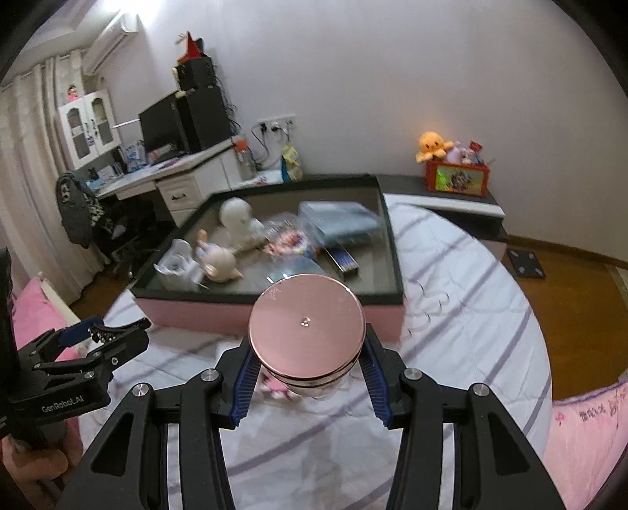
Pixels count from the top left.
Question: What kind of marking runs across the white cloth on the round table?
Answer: grey marble-like veins

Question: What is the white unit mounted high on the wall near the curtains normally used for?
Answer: cooling the room

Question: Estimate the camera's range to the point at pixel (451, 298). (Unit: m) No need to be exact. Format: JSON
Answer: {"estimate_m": 0.2}

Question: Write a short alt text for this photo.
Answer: Gripper at a round table in a home room

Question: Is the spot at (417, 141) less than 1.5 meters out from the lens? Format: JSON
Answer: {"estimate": true}

